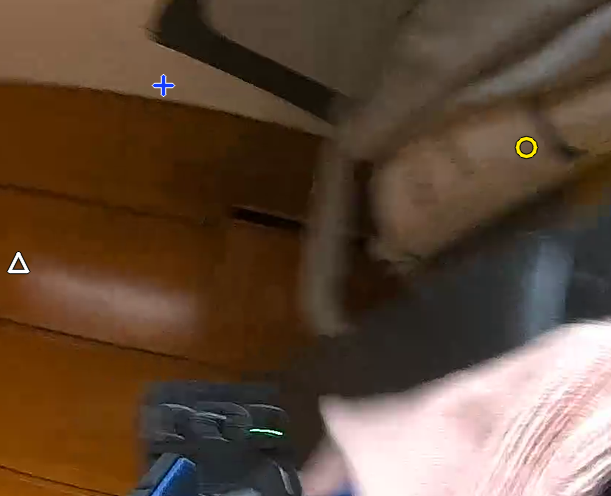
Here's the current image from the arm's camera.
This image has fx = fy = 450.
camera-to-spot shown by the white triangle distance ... 1115 mm.
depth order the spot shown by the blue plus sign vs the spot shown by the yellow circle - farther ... The spot shown by the blue plus sign.
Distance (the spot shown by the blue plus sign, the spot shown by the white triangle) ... 681 mm.
